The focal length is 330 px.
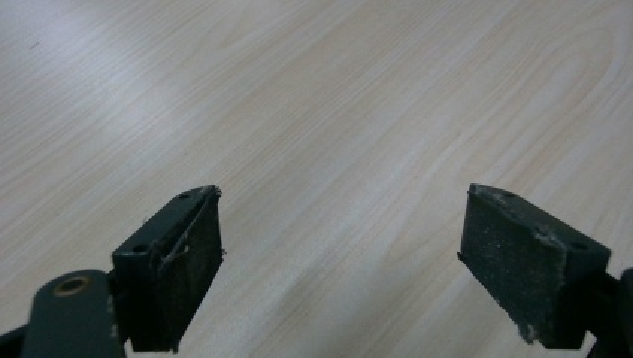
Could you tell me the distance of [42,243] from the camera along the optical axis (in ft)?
0.521

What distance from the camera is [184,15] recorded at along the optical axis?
0.804 ft

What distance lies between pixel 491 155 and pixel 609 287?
89mm

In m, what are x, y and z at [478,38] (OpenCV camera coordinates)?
(0.091, -0.080, 0.181)

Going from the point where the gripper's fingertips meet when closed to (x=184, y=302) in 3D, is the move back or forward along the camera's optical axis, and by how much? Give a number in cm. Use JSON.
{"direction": "back", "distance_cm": 4.0}

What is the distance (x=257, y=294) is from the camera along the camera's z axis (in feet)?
0.426

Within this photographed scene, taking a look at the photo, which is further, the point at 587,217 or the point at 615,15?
the point at 615,15

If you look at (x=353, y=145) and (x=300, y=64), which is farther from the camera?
(x=300, y=64)

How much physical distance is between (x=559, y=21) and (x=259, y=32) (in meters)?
0.178

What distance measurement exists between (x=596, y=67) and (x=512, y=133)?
60mm

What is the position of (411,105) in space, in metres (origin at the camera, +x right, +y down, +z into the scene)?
(0.048, -0.038, 0.165)

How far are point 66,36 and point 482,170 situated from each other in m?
0.318

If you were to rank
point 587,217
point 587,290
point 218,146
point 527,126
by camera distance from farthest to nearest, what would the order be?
1. point 218,146
2. point 527,126
3. point 587,217
4. point 587,290

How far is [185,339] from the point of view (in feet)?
0.411

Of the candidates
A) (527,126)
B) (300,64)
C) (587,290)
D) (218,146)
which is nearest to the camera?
(587,290)

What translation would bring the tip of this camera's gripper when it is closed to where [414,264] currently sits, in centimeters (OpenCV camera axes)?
(2.8, 2.6, 1.2)

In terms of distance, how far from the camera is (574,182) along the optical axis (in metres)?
0.131

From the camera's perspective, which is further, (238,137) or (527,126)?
(238,137)

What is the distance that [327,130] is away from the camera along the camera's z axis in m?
0.166

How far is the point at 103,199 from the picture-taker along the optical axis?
167mm

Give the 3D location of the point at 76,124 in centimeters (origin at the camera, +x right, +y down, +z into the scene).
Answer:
(-15.0, -3.4, 20.1)

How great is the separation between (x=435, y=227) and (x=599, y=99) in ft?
0.335

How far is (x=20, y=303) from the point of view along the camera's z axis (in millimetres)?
142

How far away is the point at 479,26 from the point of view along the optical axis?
0.611 ft

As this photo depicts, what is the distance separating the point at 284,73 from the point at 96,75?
0.139m

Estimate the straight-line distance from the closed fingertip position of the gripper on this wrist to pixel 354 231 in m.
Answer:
0.028

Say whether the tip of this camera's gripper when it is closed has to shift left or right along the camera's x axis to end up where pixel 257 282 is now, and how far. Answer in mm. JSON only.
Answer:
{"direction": "left", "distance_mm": 34}
